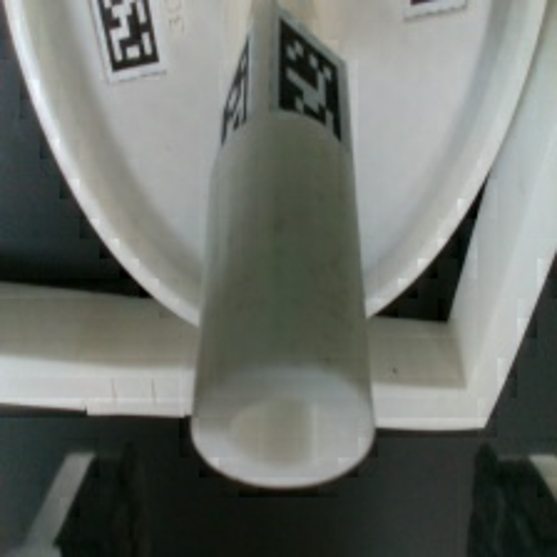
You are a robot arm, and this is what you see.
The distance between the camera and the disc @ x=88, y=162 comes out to 17.3 cm.
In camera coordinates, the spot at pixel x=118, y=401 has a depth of 20.6 cm.
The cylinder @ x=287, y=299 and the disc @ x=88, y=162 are 13.0 cm apart.
